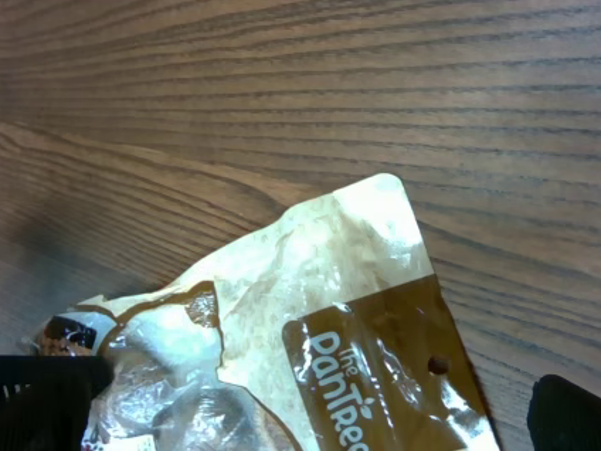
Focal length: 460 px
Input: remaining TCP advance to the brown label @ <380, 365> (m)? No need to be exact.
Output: 0.07 metres
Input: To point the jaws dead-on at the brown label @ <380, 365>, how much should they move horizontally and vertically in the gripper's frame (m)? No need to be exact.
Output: 0.03 metres to the right / 0.06 metres down
